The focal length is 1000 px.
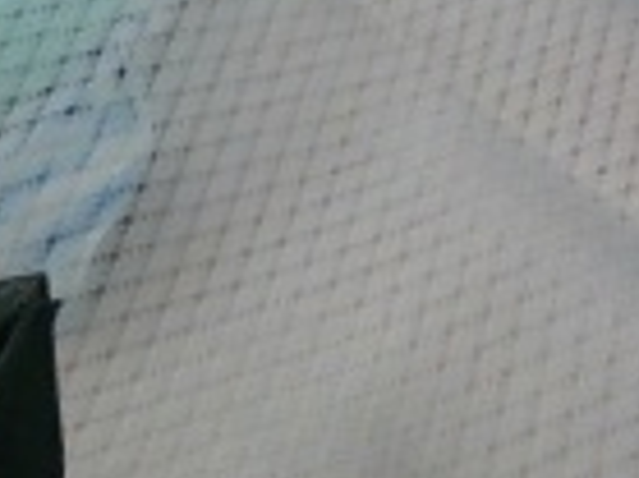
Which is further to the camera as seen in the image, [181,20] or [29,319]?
[181,20]

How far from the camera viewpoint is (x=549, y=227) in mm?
210

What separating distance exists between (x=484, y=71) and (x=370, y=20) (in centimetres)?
3.0

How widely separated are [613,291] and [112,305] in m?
0.099

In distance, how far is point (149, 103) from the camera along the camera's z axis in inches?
8.35

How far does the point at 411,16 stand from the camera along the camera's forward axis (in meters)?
0.243

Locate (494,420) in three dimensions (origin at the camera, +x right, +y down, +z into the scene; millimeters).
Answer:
(32, 34, 183)

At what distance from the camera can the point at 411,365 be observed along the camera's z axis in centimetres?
18.9

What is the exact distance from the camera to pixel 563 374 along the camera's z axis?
19.0 cm

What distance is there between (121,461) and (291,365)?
3.6 cm

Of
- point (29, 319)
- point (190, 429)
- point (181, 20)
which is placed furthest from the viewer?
point (181, 20)

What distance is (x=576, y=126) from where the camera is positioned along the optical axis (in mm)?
226

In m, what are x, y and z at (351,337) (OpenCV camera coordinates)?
(0.006, 0.019, 0.192)

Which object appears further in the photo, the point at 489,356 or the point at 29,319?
the point at 489,356

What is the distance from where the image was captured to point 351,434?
181mm

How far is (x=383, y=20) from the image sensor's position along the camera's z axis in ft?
0.791

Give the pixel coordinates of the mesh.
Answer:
(379, 282)

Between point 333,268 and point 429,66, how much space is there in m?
0.061
